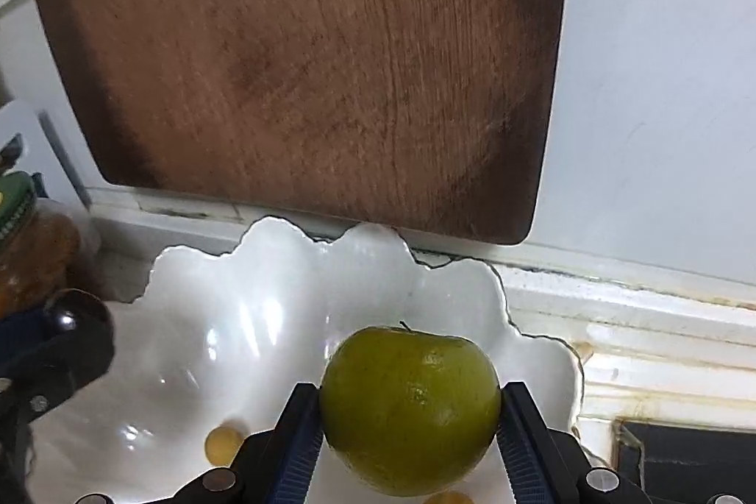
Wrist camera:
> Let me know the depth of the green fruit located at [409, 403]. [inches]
3.9 inches
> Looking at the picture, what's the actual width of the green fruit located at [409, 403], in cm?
4.4 centimeters
